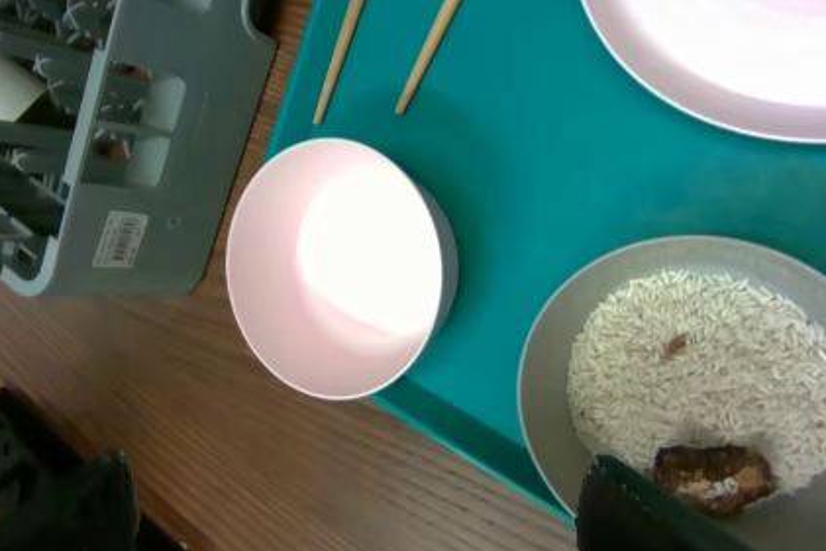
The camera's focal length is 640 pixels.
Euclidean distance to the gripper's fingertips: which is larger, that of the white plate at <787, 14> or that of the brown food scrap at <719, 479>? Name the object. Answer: the white plate
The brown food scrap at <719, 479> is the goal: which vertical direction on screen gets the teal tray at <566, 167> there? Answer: down
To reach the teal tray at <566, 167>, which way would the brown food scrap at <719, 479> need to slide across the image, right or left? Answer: left
